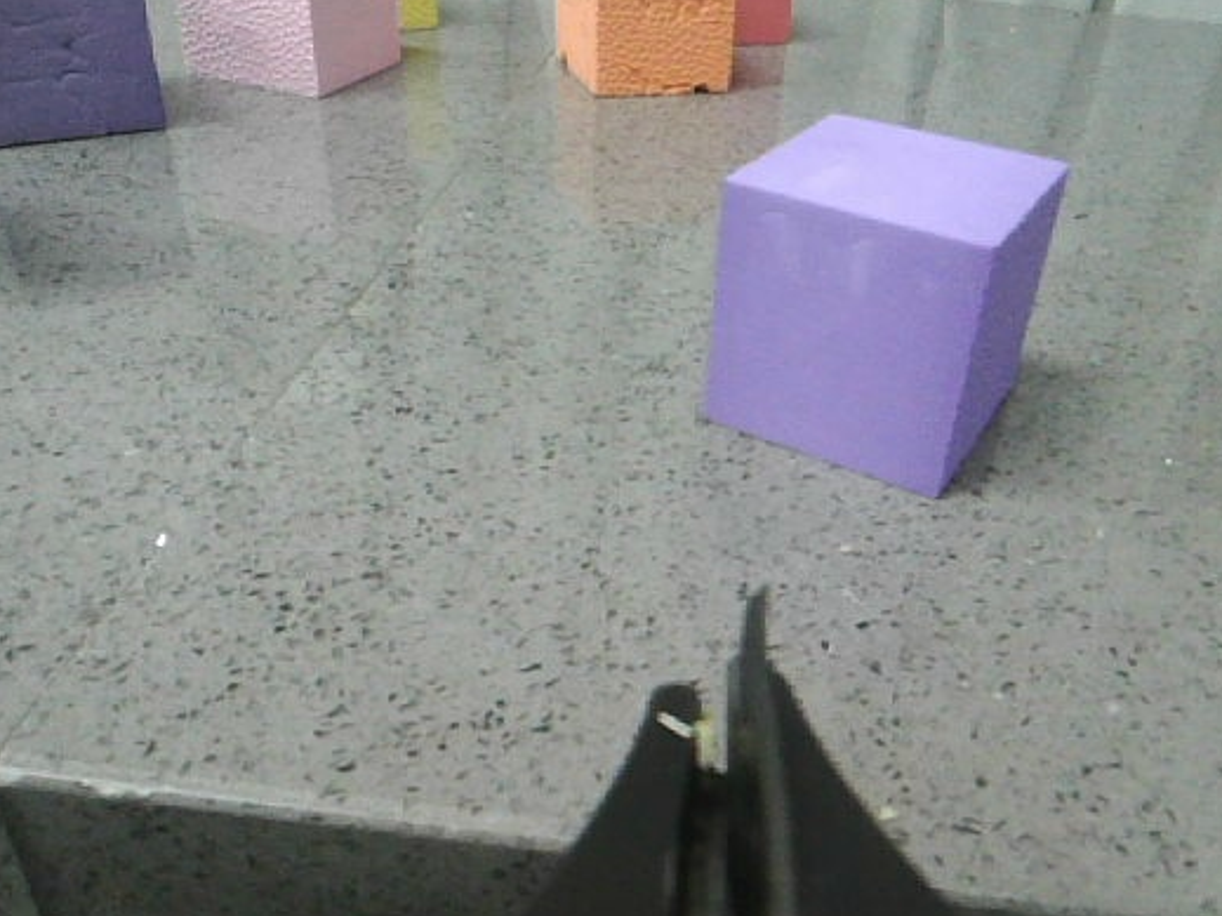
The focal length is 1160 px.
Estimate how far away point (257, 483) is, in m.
0.241
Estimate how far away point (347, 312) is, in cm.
30.8
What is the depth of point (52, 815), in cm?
17.9
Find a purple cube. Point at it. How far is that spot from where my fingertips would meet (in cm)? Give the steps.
Where the fingertips would meet: at (731, 769), depth ≈ 11.7 cm
Purple cube: at (879, 297), depth ≈ 23.8 cm
Ahead = object depth - fingertip depth = 23.8 - 11.7 = 12.1 cm
Right of the fingertips ≈ 3.4 cm
Down from the fingertips ≈ -6.3 cm
Straight-line distance = sqrt(ahead^2 + right^2 + down^2) = sqrt(12.1^2 + 3.4^2 + (-6.3)^2) = 14.1 cm
